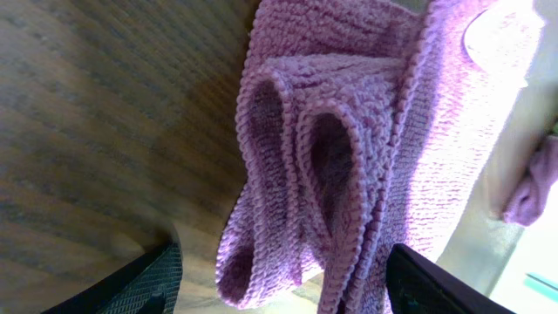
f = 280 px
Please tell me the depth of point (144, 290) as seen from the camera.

about 73 mm

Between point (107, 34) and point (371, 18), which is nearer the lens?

point (107, 34)

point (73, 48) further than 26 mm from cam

yes

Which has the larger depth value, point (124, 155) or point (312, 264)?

point (312, 264)

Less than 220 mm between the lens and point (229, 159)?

yes

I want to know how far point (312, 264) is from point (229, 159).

about 47 mm

